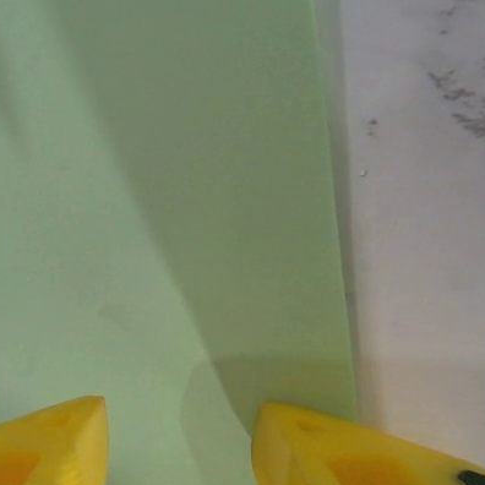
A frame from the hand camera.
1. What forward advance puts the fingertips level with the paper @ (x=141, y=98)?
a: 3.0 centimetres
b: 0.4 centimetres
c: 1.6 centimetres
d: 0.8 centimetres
a
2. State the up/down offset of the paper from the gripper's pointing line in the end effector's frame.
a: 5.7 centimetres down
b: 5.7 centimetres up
b
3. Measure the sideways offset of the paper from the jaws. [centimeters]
0.9 centimetres to the left.
